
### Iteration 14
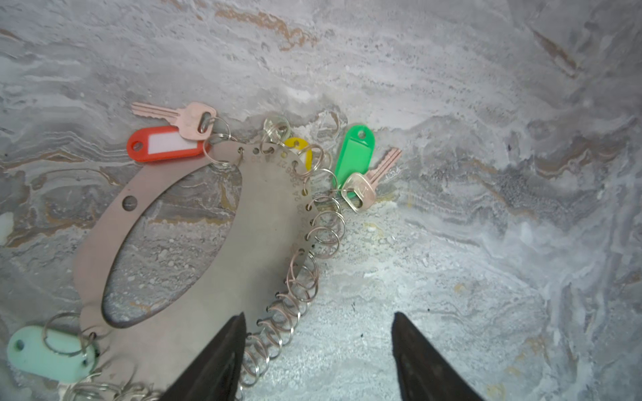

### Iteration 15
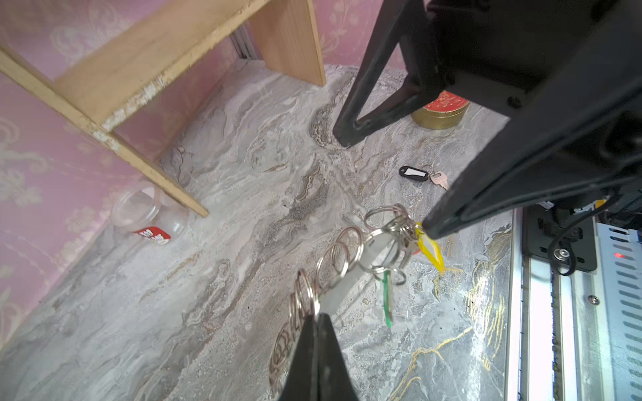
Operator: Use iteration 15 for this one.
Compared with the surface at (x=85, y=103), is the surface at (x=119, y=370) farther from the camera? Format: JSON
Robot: {"value": true}
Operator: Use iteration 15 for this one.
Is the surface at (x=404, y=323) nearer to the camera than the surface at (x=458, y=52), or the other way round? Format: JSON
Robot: {"value": "surface at (x=458, y=52)"}
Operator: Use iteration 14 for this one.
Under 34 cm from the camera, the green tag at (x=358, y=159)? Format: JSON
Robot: {"value": true}
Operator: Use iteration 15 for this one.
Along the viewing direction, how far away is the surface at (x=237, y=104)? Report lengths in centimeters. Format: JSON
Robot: {"value_cm": 58.3}
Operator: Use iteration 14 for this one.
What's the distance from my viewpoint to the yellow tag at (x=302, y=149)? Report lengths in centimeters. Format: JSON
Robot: {"value_cm": 15.3}
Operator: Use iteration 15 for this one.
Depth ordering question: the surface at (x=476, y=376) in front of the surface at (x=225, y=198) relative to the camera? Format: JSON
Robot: {"value": true}
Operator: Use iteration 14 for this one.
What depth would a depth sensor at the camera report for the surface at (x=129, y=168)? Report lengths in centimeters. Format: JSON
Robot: {"value_cm": 14.4}
